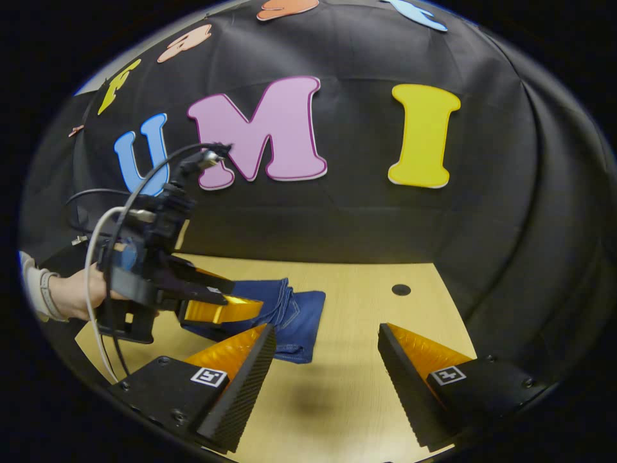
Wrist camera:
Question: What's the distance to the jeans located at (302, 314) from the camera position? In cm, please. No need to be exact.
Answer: From where the picture was taken, the jeans located at (302, 314) is about 41 cm away.

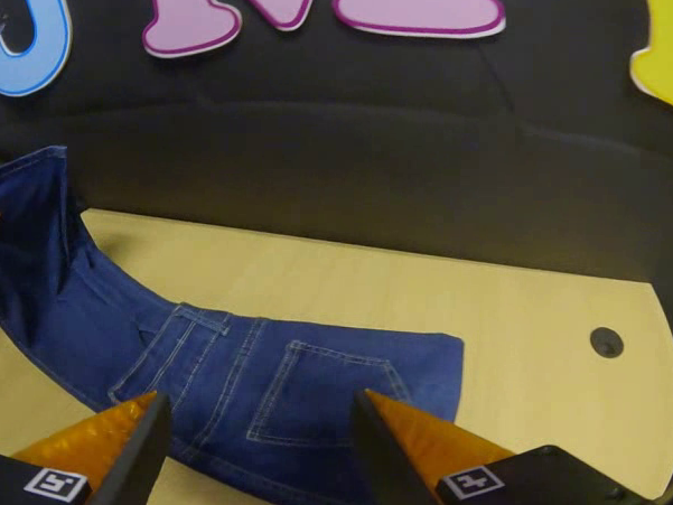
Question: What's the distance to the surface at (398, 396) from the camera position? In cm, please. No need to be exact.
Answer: From where the picture was taken, the surface at (398, 396) is about 27 cm away.

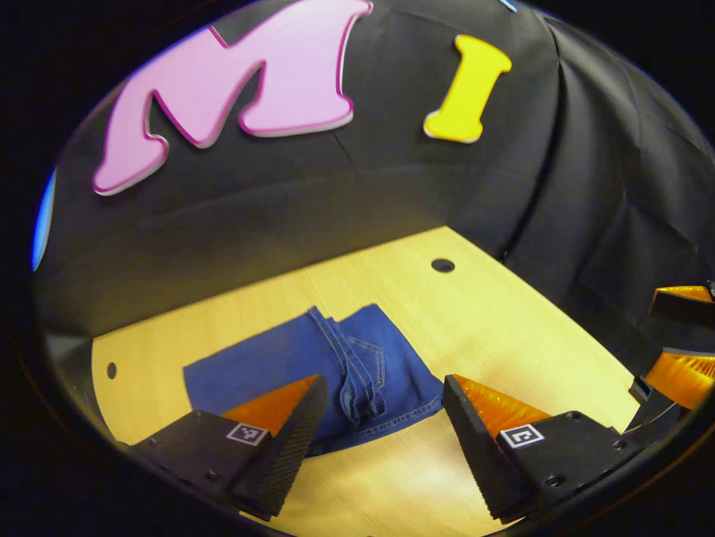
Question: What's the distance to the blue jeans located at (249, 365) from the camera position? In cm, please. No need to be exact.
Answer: From where the picture was taken, the blue jeans located at (249, 365) is about 32 cm away.

